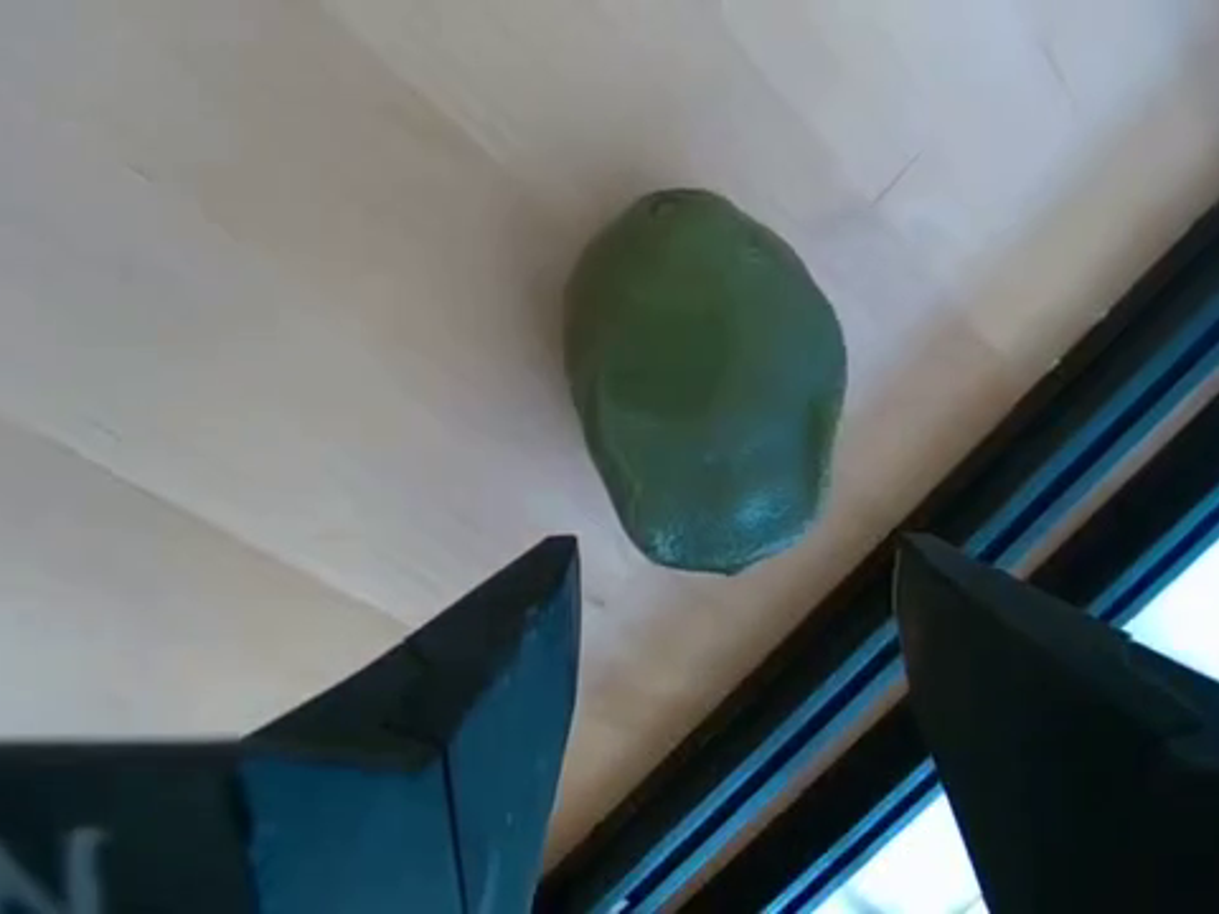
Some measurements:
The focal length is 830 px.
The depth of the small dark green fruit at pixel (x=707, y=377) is 13.6 cm.
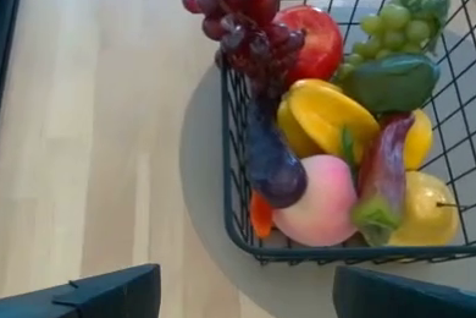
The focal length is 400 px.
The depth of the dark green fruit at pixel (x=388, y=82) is 31.8 cm.
